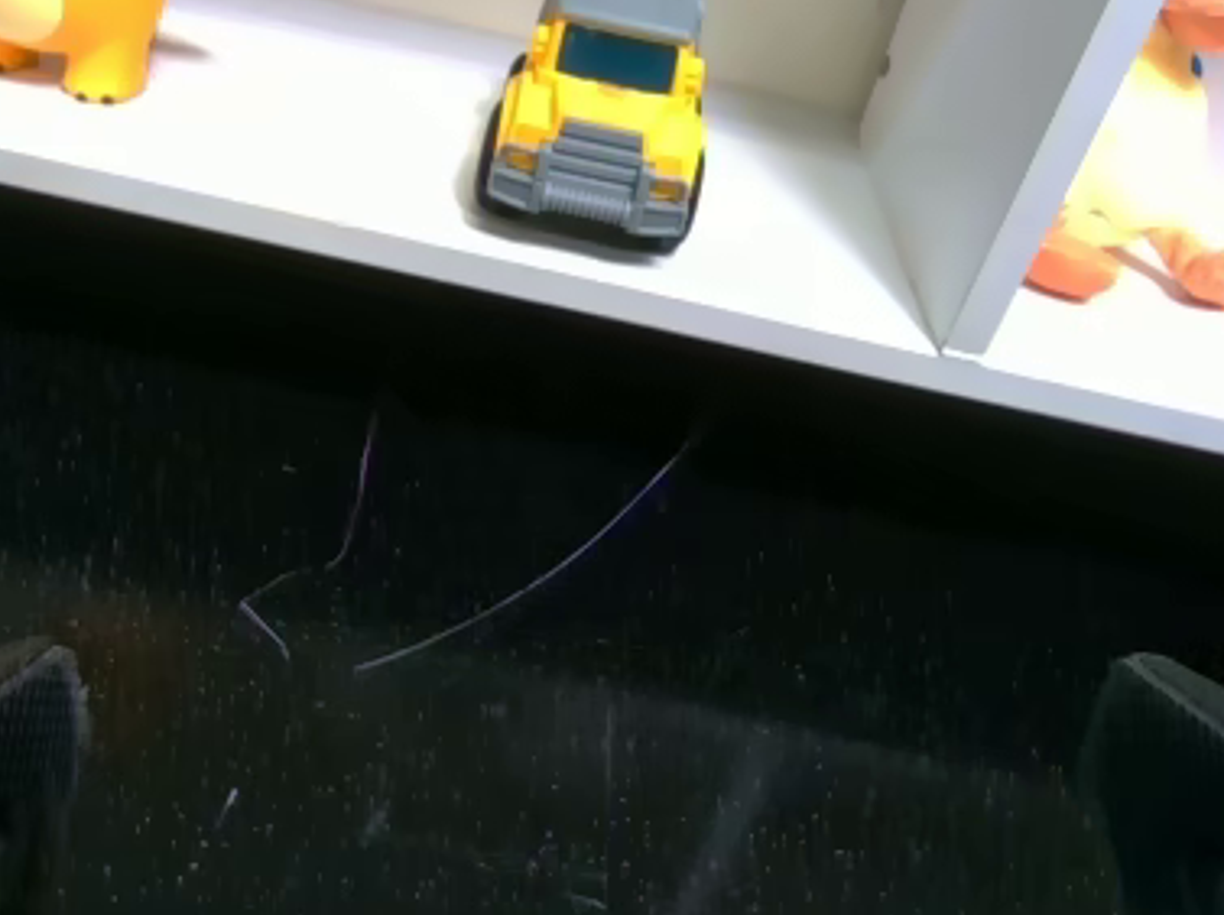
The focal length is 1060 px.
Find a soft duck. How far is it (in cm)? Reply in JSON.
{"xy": [1147, 173], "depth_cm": 33.6}
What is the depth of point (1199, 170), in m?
0.34
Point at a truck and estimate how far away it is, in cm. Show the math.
Position in the image: (592, 150)
Opposite edges: (515, 66), (701, 113)
Size in pixels = √((701 − 515)² + (113 − 66)²) = 192 px
Actual size ≈ 5.1 cm
Distance = focal length × actual size ÷ size in pixels = 1060 × 5.1 ÷ 192 = 28.2 cm
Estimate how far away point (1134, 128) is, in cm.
33.3
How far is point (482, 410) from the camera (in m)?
0.38
